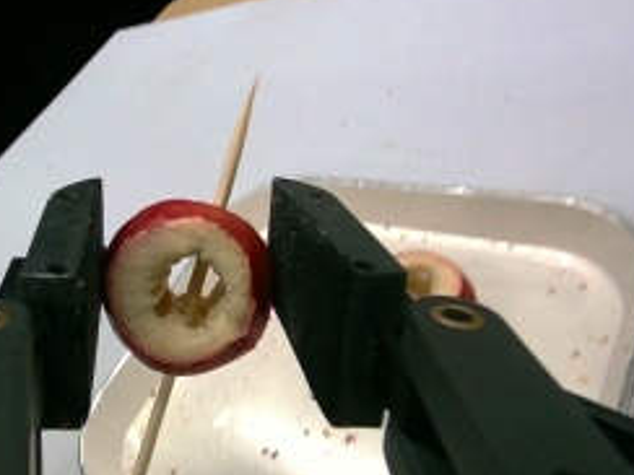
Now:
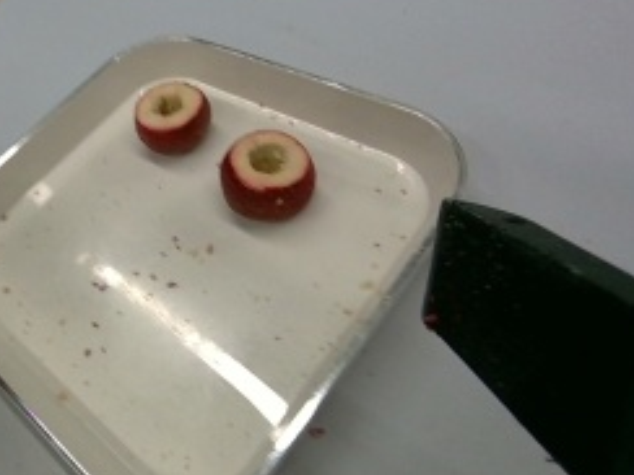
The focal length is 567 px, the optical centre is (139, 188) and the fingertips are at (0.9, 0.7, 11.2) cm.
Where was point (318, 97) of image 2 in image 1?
[445, 207]
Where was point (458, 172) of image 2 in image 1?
out of view
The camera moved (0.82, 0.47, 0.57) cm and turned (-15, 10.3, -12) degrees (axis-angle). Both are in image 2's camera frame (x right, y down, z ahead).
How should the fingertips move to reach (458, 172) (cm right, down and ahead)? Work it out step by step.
In image 1: out of view, so can't triangulate
Estimated depth: about 16.4 cm
Right of the camera = (x - centre x) * depth / focal length = (458 - 139) * 16.4 / 567 = 9.2 cm
Down from the camera = (y - centre y) * depth / focal length = (172 - 188) * 16.4 / 567 = -0.5 cm
From the fingertips = (right, down, depth) - fingertips = (9.2, -0.5, 16.4) - (0.9, 0.7, 11.2) = (8.3, -1.2, 5.2) cm
Between the fingers? no
